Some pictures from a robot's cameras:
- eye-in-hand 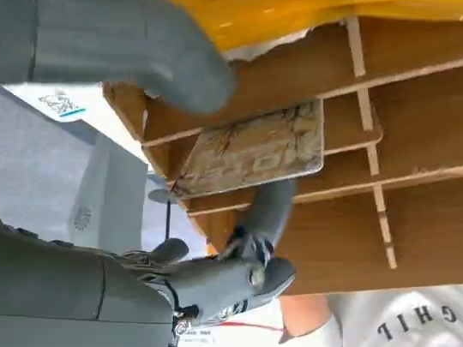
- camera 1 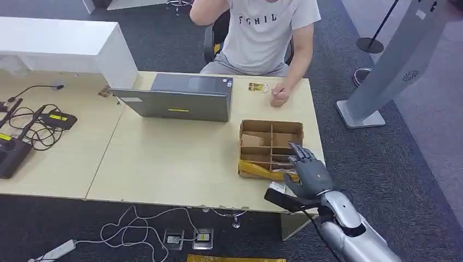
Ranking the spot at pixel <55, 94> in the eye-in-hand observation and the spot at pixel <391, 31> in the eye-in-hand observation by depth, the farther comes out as the spot at pixel <55, 94> in the eye-in-hand observation.
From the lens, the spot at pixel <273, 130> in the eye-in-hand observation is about 141 mm away.
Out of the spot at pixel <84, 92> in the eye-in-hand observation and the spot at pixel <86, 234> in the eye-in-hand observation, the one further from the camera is the spot at pixel <86, 234> in the eye-in-hand observation.
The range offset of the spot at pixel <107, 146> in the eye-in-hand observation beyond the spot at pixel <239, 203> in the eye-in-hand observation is 1147 mm.
